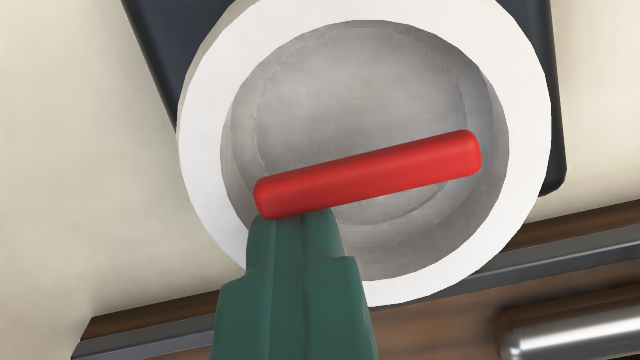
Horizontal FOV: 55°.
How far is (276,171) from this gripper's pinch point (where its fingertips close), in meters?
0.024

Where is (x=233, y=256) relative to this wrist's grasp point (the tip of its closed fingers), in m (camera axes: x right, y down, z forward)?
(-0.017, 0.005, 0.007)

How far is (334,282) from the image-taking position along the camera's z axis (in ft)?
0.366

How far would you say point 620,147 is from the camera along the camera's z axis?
0.851 feet

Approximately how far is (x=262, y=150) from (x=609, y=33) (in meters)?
0.156

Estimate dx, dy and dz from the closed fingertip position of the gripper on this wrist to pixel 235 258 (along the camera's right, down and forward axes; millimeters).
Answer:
(-17, 6, 7)

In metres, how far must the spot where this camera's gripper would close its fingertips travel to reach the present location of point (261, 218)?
0.014

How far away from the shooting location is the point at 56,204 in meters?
0.277

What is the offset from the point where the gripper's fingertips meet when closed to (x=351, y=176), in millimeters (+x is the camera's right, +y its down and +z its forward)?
(12, -16, -18)

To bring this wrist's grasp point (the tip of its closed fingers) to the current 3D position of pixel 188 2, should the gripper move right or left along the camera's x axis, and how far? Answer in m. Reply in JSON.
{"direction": "left", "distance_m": 0.034}

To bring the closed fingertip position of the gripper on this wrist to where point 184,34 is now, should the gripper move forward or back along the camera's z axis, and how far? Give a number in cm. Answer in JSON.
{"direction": "forward", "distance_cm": 3.6}

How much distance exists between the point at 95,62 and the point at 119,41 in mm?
14

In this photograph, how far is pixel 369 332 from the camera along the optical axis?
0.109 metres

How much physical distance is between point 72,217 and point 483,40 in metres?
0.216

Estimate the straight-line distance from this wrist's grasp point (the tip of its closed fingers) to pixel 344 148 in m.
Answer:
0.029

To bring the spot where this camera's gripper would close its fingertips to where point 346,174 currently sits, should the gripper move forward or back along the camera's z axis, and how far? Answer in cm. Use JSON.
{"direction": "back", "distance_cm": 1.8}

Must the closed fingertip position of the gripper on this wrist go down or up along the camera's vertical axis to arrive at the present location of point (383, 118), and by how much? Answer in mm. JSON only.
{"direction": "up", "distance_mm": 31}

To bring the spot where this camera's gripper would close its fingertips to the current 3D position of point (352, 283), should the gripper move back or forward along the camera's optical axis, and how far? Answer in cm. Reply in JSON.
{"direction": "back", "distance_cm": 4.1}

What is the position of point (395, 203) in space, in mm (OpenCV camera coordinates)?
(21, 7, 171)

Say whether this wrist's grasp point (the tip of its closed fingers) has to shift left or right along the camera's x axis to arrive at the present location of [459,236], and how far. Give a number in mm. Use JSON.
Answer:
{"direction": "right", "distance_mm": 41}
